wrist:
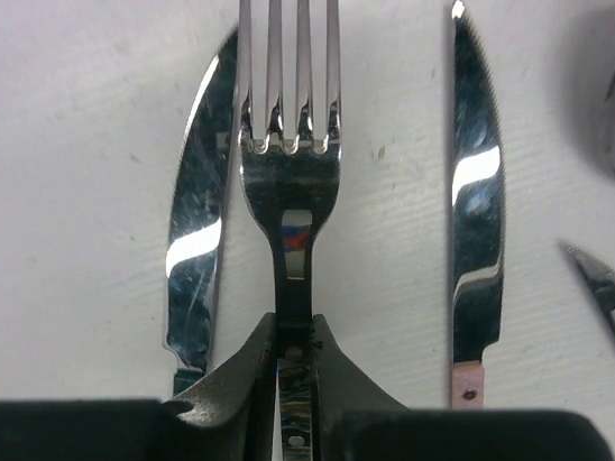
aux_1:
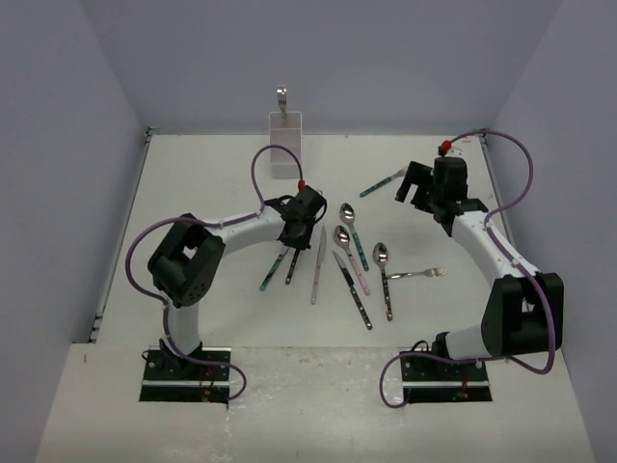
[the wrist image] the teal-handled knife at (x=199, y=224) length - 10.8 centimeters
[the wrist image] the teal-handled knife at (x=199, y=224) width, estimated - 1.7 centimeters
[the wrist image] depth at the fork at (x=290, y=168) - 12.8 centimeters
